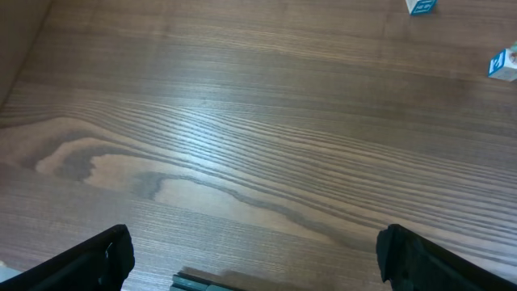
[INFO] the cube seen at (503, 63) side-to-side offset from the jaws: right: 32.8 cm
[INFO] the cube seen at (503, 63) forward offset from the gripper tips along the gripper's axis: 29.2 cm
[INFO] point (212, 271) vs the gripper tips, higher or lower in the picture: lower
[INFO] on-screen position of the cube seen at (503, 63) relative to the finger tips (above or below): above
